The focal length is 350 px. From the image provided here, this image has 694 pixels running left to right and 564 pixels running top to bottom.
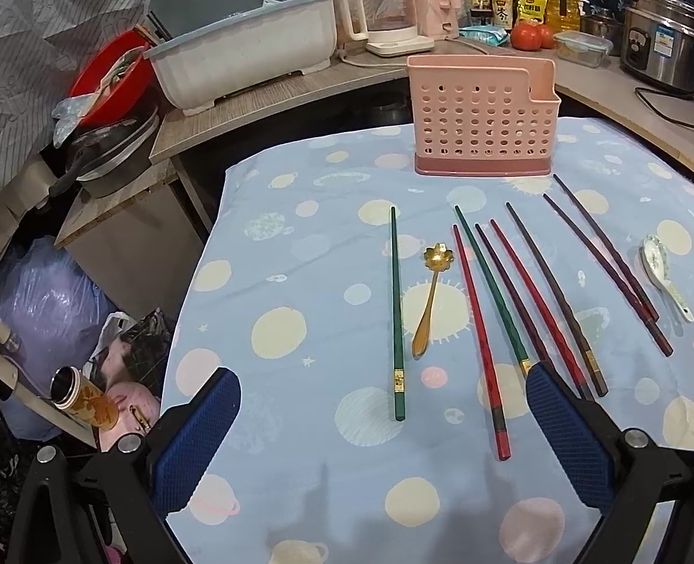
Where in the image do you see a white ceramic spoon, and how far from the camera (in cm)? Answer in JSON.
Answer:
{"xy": [664, 276], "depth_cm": 24.9}

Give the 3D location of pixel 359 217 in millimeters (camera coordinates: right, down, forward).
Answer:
(14, -74, 394)

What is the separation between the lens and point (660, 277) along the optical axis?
250mm

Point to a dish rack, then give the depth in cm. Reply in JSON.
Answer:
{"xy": [243, 43], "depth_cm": 54.0}

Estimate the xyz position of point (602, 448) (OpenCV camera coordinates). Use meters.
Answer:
(0.057, 0.040, 0.058)

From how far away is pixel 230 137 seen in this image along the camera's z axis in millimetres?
686

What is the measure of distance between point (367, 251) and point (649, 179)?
1.397 feet

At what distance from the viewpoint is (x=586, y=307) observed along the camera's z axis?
0.26 metres

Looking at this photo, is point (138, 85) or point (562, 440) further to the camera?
point (138, 85)

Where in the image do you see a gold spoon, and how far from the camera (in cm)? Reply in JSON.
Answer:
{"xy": [429, 302], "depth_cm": 30.0}

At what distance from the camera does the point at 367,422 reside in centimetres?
24.0

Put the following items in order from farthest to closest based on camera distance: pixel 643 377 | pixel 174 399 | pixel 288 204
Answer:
pixel 288 204 > pixel 174 399 > pixel 643 377

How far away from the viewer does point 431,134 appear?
389 millimetres

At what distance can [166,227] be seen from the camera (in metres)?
0.70

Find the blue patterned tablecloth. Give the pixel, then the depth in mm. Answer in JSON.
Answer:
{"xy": [323, 464], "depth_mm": 225}

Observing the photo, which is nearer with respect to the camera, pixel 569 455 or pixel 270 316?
pixel 569 455

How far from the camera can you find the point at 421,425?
0.23 metres

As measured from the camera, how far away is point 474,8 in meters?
0.83

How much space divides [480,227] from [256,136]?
22.37 inches

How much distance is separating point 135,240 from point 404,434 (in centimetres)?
72.1

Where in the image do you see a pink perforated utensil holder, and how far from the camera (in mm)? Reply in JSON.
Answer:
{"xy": [480, 121], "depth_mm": 359}

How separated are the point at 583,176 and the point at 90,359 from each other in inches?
41.32
